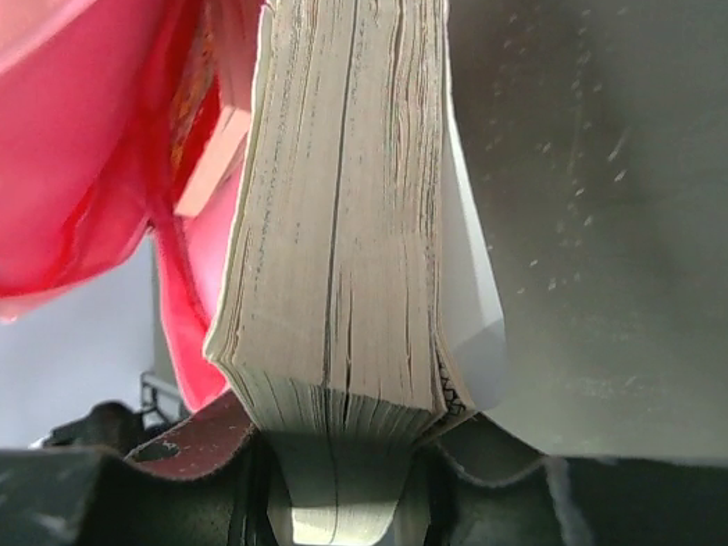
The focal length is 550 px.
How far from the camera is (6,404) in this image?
28.71 inches

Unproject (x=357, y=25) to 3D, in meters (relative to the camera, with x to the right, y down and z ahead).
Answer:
(-0.001, -0.046, 0.100)

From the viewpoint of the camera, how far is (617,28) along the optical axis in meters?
0.221

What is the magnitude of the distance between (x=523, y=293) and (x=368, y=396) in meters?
0.199

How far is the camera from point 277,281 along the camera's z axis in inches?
3.20

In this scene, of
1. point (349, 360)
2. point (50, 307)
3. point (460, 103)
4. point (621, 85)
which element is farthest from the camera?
point (50, 307)

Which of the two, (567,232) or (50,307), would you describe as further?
(50,307)

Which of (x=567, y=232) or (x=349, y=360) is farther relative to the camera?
(x=567, y=232)

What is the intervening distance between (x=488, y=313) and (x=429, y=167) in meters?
0.027

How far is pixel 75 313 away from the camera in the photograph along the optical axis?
0.780 metres

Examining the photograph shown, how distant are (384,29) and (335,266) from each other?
4.8 cm

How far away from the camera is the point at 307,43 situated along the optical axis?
98mm

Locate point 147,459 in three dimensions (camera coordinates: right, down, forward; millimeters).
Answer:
(-28, 24, 69)

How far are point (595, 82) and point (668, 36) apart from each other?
0.032 metres

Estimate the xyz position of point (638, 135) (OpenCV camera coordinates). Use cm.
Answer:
(10.9, -5.5, 21.5)

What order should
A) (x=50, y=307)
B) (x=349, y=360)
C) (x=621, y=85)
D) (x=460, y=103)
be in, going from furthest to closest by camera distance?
(x=50, y=307), (x=460, y=103), (x=621, y=85), (x=349, y=360)

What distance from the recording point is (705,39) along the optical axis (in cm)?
19.5

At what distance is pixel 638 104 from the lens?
215mm

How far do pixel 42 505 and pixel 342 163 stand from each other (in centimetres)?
6.8

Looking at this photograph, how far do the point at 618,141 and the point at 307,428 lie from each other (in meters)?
0.194

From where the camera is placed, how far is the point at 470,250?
0.093 meters

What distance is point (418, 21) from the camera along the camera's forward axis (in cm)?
10.2
